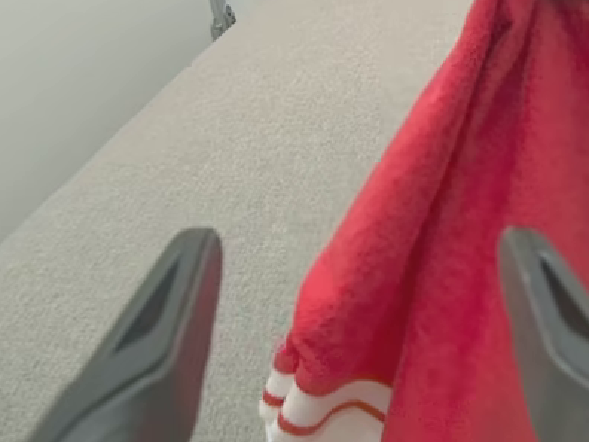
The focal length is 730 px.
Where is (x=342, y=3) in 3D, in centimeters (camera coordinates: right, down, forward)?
(5.4, -23.5, 77.3)

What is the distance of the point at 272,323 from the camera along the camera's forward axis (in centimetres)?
35.5

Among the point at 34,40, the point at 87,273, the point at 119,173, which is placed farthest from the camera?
the point at 34,40

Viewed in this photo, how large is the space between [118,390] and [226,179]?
40.3 cm

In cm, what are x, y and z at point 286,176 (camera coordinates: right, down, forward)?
(-0.4, -2.9, 46.3)

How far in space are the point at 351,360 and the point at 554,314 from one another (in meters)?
0.110

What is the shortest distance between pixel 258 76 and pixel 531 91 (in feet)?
1.590

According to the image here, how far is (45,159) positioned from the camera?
3.252ft

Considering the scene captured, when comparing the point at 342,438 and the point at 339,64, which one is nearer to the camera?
the point at 342,438

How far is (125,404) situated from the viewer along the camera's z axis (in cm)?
7.9

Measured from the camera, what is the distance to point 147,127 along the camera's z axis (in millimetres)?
618

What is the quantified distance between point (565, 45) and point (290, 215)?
0.264 metres

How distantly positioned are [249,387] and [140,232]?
0.158 meters

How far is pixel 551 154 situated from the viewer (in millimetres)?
172

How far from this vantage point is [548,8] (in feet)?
0.554

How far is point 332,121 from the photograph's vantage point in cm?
51.1

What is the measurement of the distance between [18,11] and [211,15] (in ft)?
1.812

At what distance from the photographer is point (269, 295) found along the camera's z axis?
371mm

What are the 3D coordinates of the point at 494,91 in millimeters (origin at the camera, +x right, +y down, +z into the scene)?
(50, -32, 174)

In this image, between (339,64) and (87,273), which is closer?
(87,273)

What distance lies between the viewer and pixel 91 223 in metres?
0.486

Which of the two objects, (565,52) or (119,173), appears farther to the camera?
(119,173)

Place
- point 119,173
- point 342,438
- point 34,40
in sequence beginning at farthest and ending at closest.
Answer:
point 34,40 > point 119,173 > point 342,438
